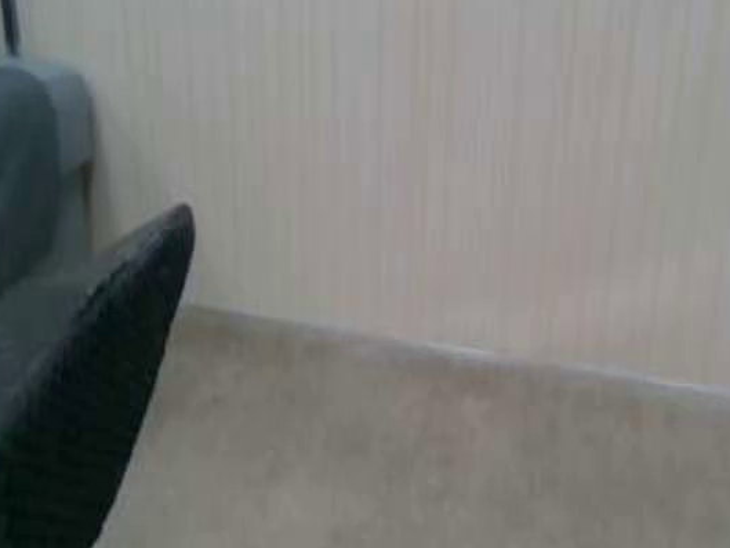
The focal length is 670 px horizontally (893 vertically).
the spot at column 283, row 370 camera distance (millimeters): 976
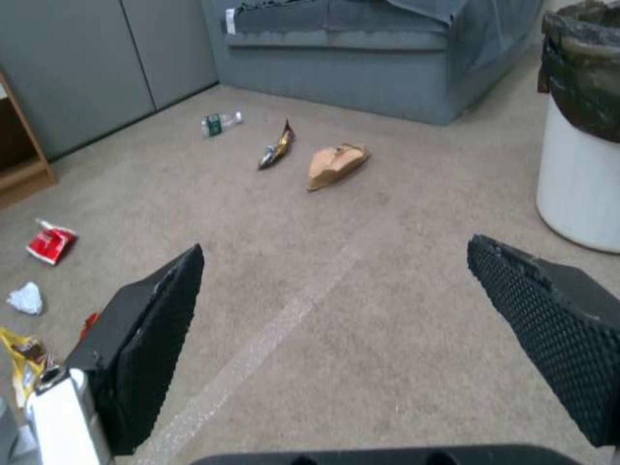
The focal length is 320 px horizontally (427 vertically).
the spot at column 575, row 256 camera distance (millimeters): 536
